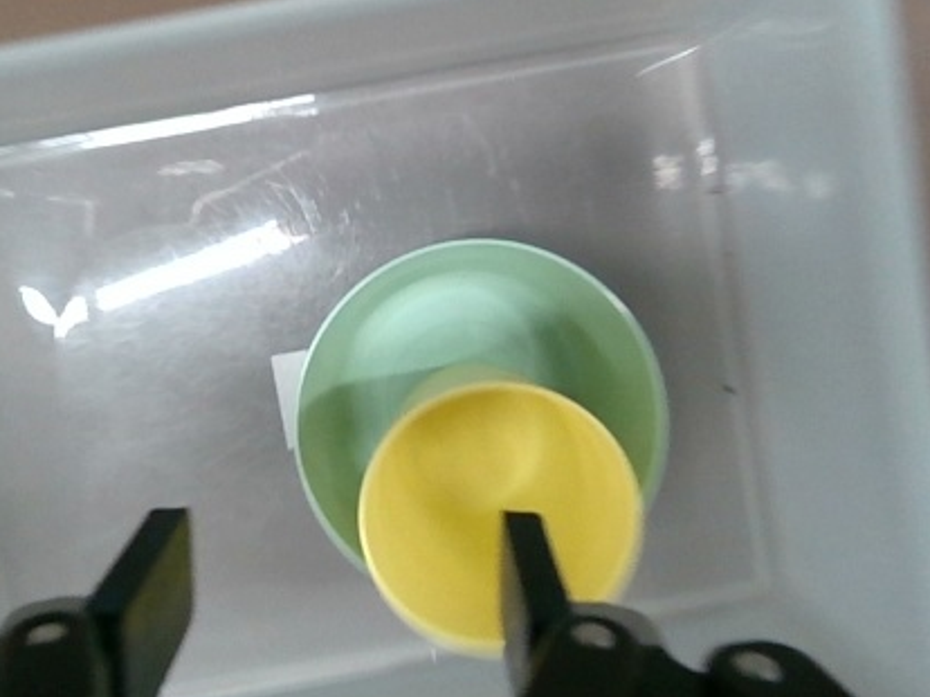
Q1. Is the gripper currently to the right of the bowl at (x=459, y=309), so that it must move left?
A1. no

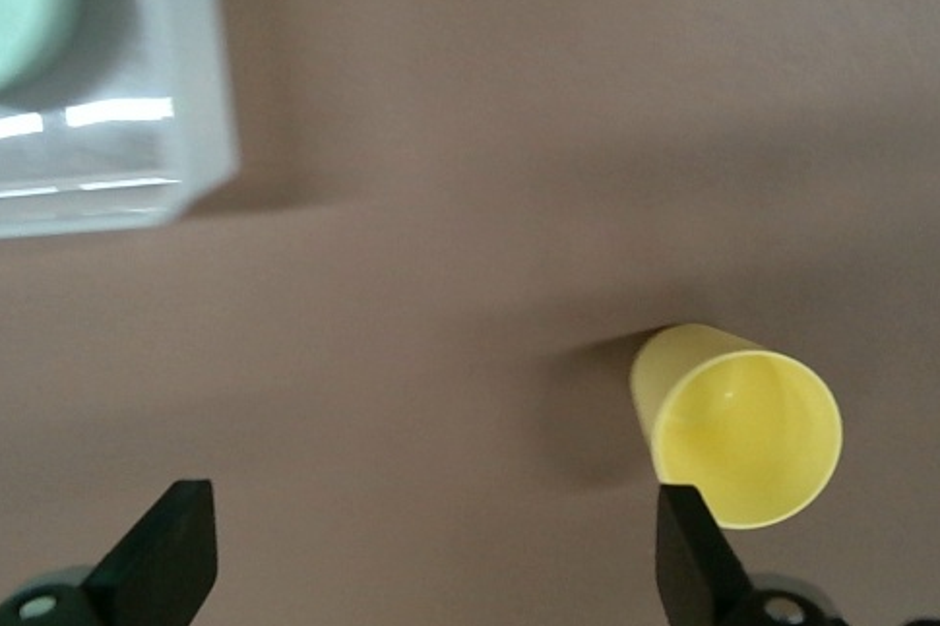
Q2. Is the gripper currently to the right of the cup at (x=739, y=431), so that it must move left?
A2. no

